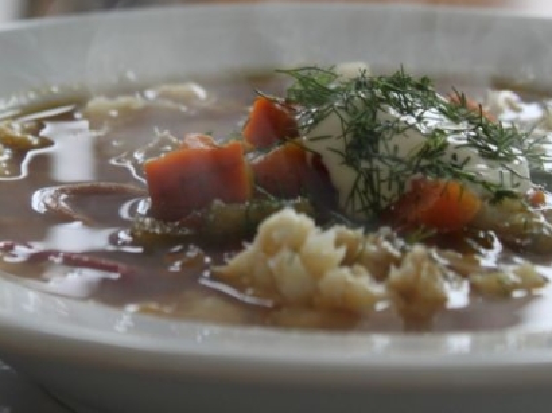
The camera is separated from the dill garnish at (408,135) by 35.4 centimetres.
Pixel (38,199) sits 38.1 centimetres from the camera.
The white sauce dollop at (408,152) is at a depth of 35.1 centimetres.
The distance between the lens and the diced carrot at (197,178) is 35.3 centimetres.
In camera coordinates, pixel (240,284) has a depth of 32.4 centimetres.
